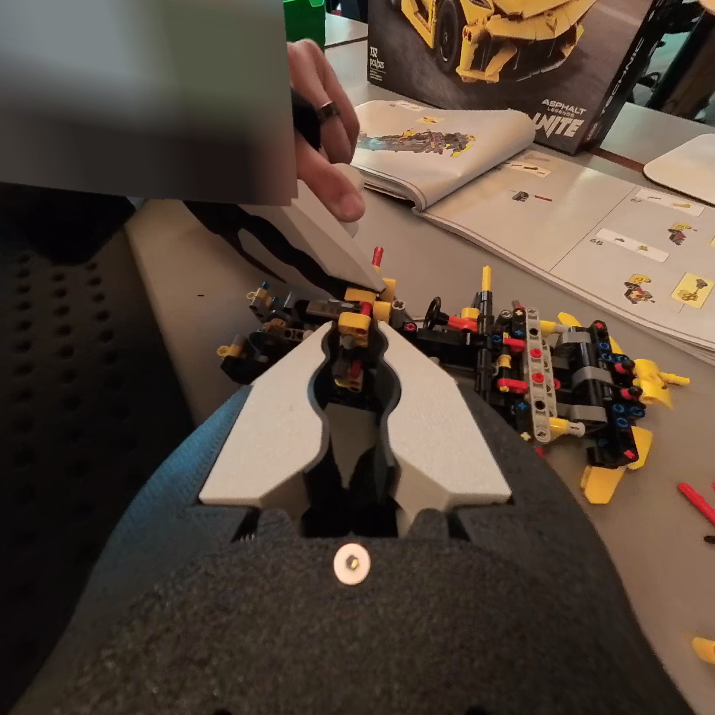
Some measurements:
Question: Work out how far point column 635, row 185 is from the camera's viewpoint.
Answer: It's roughly 30.8 cm from the lens.

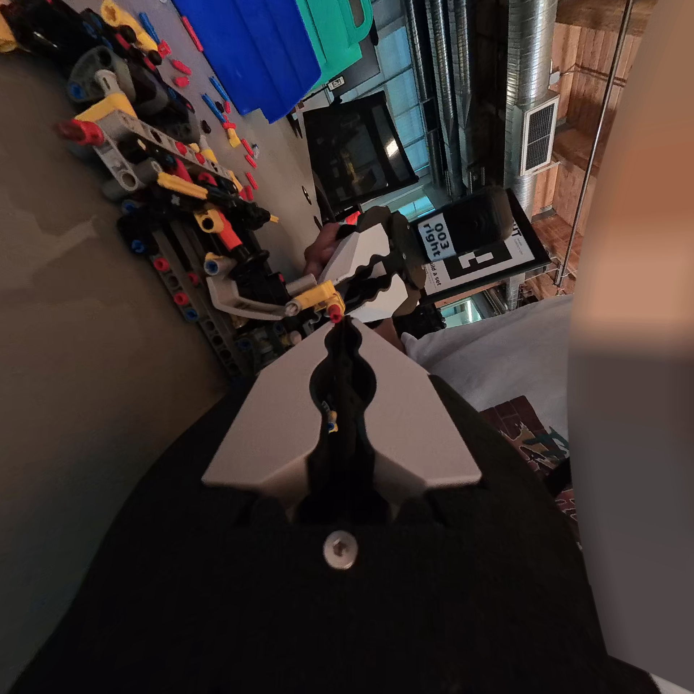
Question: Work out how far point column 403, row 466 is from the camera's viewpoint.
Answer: It's roughly 6.7 cm from the lens.

